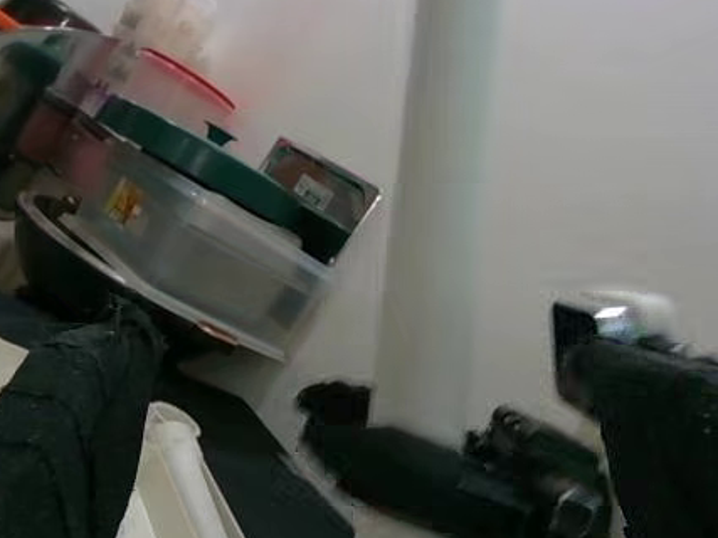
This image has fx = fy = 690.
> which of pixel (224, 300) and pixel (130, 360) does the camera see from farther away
Pixel (224, 300).
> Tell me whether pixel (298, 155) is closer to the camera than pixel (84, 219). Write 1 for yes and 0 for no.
0
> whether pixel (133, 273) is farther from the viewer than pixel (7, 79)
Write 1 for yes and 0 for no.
0
